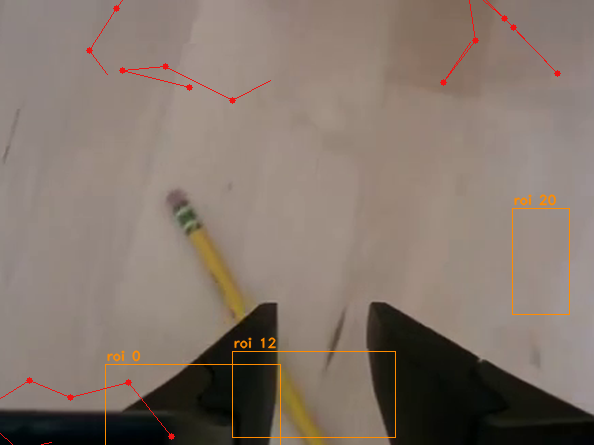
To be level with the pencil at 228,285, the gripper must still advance 7.2 cm.
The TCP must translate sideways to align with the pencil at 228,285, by 2.8 cm left.
